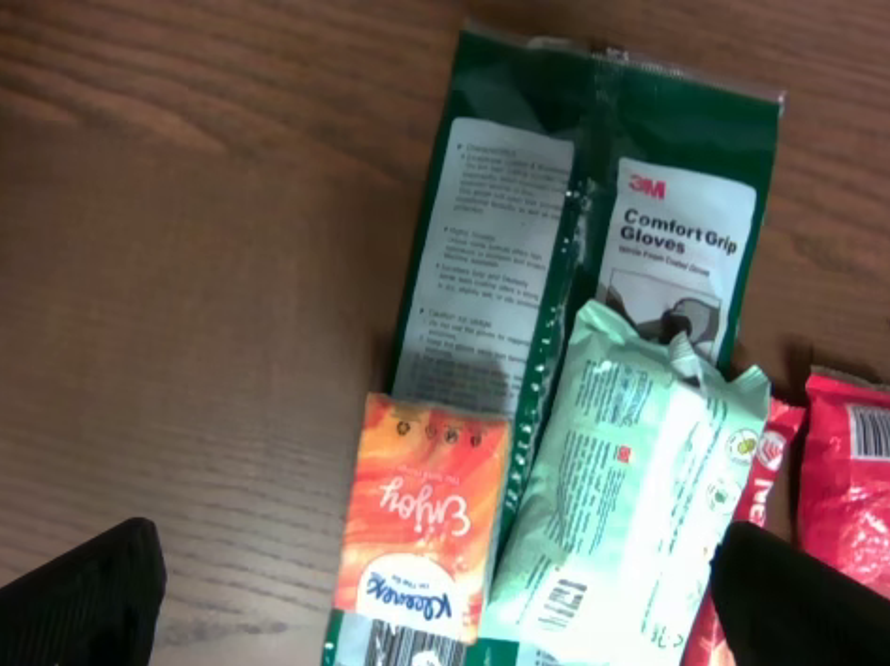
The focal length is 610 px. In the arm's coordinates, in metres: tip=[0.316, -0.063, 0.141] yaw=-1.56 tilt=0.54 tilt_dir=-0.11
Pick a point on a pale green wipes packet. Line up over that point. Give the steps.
Pale green wipes packet: pixel (651, 431)
Spot straight below the gripper: (407, 466)
Gap right in the picture ≈ 0.085 m
Gap up in the picture ≈ 0.012 m
Picture right, in the arm's axes = (cos(yaw), sin(yaw)) = (cos(-1.56), sin(-1.56)) = (0.011, -1.000)
Picture up, in the arm's axes = (-sin(yaw), cos(yaw)) = (1.000, 0.011)
Move = gap right * picture right + gap up * picture up = 0.085 * (0.011, -1.000) + 0.012 * (1.000, 0.011) = (0.013, -0.085) m
New position = tip + move = (0.316, -0.063) + (0.013, -0.085) = (0.329, -0.148) m
Distance to move = sqrt(0.013^2 + (-0.085)^2) = 0.086 m
Lined up to begin with (within 0.02 m)? 0.086 >= 0.02, so no
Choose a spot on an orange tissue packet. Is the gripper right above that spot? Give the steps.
Orange tissue packet: pixel (418, 548)
Spot straight below the gripper: (407, 466)
Gap right in the picture ≈ 0.004 m
Gap up in the picture ≈ -0.026 m
Picture right, in the arm's axes = (cos(yaw), sin(yaw)) = (cos(-1.56), sin(-1.56)) = (0.011, -1.000)
Picture up, in the arm's axes = (-sin(yaw), cos(yaw)) = (1.000, 0.011)
Move = gap right * picture right + gap up * picture up = 0.004 * (0.011, -1.000) + (-0.026) * (1.000, 0.011) = (-0.026, -0.004) m
New position = tip + move = (0.316, -0.063) + (-0.026, -0.004) = (0.290, -0.067) m
Distance to move = sqrt((-0.026)^2 + (-0.004)^2) = 0.026 m
Lined up (within 0.02 m)? 0.026 >= 0.02, so no
